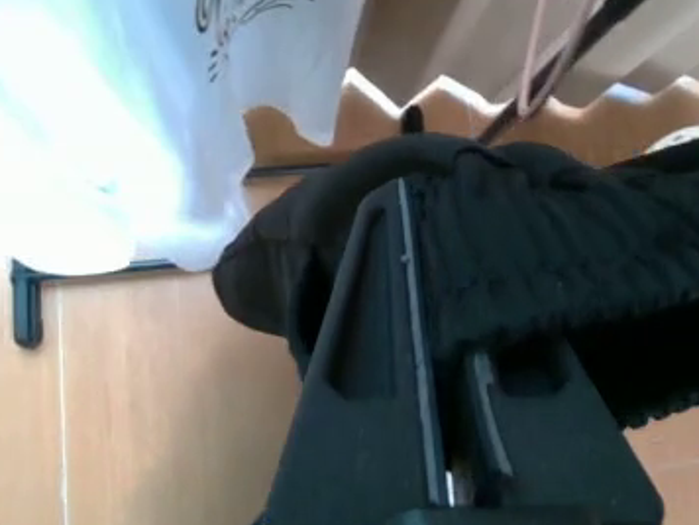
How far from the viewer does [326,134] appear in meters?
0.919

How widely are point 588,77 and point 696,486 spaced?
2.835ft

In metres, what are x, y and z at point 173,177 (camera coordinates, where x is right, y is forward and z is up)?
(-0.148, 0.552, 0.073)

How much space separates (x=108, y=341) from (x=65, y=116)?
0.913m

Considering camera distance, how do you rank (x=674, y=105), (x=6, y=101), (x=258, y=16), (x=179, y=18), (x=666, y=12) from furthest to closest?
(x=674, y=105), (x=666, y=12), (x=258, y=16), (x=179, y=18), (x=6, y=101)

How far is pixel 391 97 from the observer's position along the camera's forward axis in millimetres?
1312

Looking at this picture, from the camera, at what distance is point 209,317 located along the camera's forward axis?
1.230 meters

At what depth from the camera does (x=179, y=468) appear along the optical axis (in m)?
1.180

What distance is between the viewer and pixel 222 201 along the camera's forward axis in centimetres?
73.1

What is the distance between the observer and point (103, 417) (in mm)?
1179

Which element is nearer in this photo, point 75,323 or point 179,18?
point 179,18

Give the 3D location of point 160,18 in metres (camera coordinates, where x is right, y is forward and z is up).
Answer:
(-0.111, 0.378, 0.145)

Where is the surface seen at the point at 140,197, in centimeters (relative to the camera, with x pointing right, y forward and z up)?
(-17.6, 55.0, 5.5)

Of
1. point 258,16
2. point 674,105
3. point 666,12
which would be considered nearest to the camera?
point 258,16

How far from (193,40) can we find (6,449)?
992mm

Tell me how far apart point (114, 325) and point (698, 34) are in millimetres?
1208

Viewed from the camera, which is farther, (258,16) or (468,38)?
(468,38)

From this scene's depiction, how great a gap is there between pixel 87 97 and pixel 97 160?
6.9 cm

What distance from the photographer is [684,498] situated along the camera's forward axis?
1282 mm

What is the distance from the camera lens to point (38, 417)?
1.165m

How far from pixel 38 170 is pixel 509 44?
95.4 centimetres

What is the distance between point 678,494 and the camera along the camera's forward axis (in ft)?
4.206

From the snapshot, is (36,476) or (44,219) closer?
(44,219)
